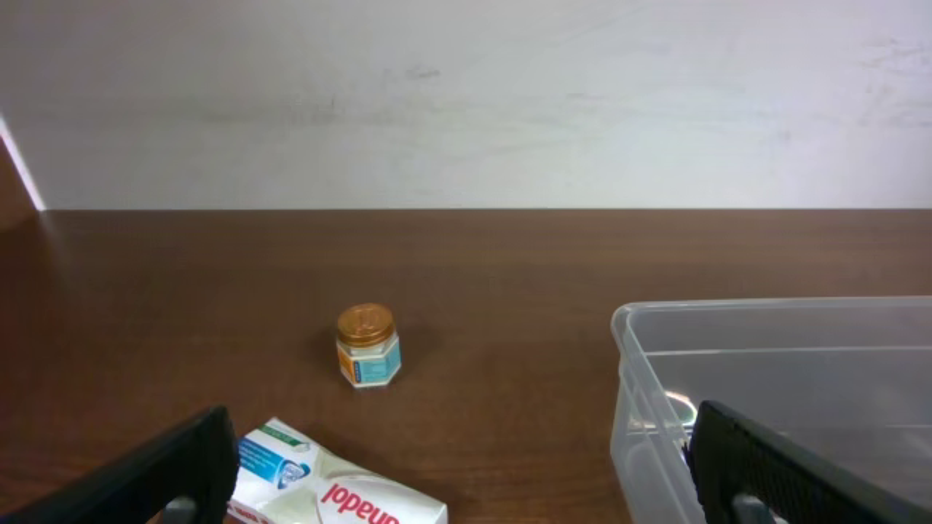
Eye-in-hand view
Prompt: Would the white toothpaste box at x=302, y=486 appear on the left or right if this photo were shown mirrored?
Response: right

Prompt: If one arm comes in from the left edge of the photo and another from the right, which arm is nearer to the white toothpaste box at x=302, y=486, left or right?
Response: left

